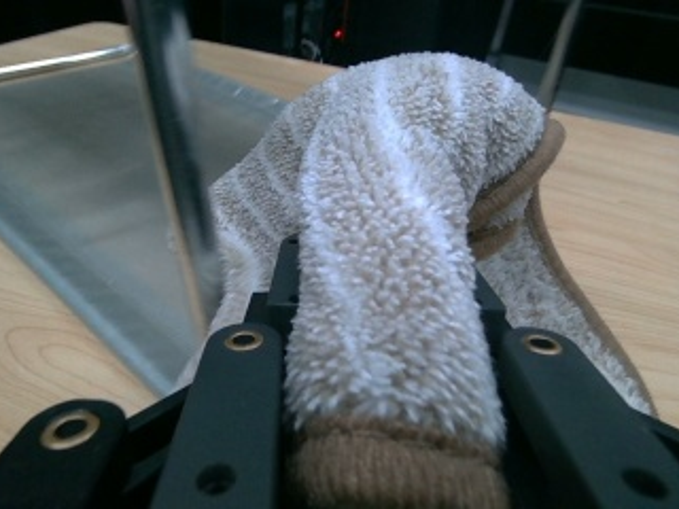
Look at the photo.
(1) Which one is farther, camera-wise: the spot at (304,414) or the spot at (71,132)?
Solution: spot at (71,132)
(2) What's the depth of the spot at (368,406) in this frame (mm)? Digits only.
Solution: 63
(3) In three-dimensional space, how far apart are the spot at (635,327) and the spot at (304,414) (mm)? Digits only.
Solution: 244
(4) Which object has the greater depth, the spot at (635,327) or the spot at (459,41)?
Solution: spot at (459,41)
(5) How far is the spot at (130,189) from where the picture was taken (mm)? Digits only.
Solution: 314
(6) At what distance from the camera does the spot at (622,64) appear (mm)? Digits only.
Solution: 1571
